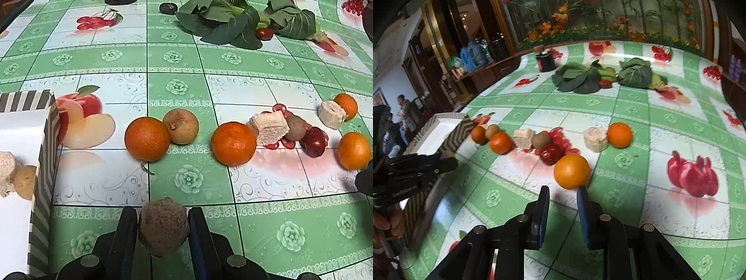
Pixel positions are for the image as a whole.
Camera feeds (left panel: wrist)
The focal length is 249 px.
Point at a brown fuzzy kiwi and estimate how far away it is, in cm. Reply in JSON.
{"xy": [163, 232], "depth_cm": 10.6}
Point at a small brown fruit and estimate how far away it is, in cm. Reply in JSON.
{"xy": [25, 181], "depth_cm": 13.9}
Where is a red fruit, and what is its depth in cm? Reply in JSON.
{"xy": [315, 141], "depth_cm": 17.9}
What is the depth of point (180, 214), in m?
0.112
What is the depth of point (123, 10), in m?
0.339
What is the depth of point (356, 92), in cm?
25.6
